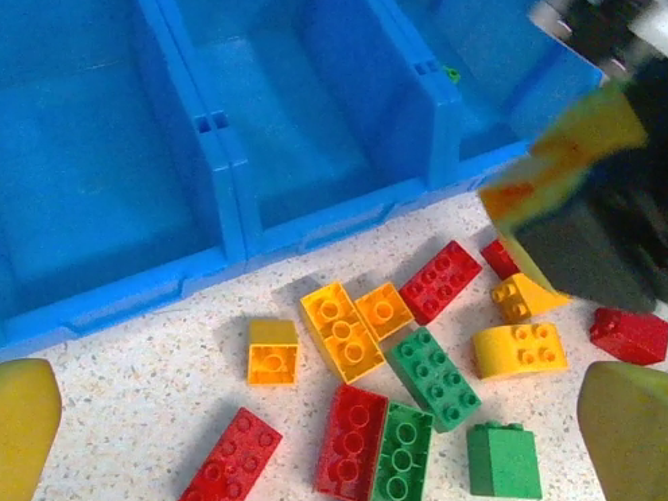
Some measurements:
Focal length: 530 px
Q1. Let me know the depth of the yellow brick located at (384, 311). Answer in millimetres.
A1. I'd estimate 372 millimetres.

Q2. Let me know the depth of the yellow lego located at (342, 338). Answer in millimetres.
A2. I'd estimate 357 millimetres.

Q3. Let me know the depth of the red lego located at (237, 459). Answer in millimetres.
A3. I'd estimate 308 millimetres.

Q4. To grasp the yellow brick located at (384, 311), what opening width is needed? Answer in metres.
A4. Approximately 0.031 metres.

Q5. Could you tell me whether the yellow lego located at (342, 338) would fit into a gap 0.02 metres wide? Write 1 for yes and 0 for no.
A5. 0

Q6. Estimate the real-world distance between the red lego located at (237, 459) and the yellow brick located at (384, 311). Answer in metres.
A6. Just about 0.137 metres.

